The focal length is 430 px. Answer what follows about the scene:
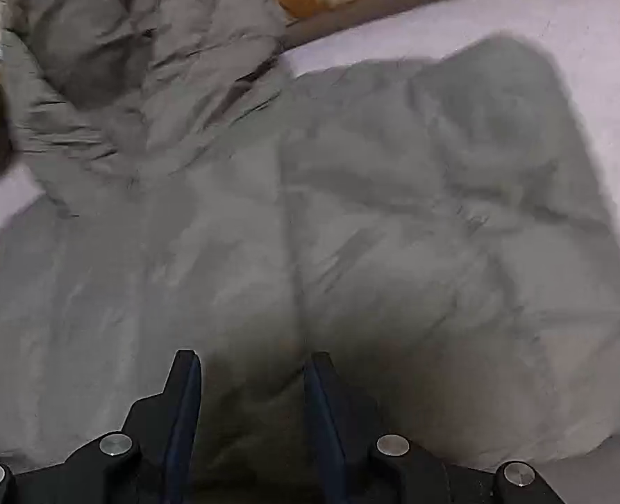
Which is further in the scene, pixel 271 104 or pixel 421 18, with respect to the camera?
pixel 421 18

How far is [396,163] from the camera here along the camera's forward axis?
0.571 feet

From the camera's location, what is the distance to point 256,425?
0.139m

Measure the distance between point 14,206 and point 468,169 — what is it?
529mm

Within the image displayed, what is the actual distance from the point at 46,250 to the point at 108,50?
194 mm

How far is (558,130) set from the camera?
0.150 metres

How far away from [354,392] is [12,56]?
1.292 feet

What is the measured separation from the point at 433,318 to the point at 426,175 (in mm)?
61

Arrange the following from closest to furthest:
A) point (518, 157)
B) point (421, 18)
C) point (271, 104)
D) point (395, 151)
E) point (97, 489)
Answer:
point (97, 489) → point (518, 157) → point (395, 151) → point (271, 104) → point (421, 18)

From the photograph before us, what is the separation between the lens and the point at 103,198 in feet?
0.934

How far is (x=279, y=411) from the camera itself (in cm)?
14.0

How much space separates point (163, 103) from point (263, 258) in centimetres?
17.3

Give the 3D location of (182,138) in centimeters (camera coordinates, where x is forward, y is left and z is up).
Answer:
(27.3, 8.5, 7.7)

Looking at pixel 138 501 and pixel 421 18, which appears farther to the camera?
pixel 421 18

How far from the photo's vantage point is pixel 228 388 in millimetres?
148

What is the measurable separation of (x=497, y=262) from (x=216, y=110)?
0.208 meters

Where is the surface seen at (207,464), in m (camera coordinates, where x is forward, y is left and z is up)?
(0.137, 0.035, -0.077)

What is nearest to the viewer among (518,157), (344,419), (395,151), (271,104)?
(344,419)

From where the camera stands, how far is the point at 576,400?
0.377 feet

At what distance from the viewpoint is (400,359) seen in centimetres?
13.1

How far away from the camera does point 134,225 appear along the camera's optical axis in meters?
0.225

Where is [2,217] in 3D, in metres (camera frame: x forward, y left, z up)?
(0.446, 0.393, 0.045)

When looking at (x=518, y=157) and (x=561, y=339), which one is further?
(x=518, y=157)
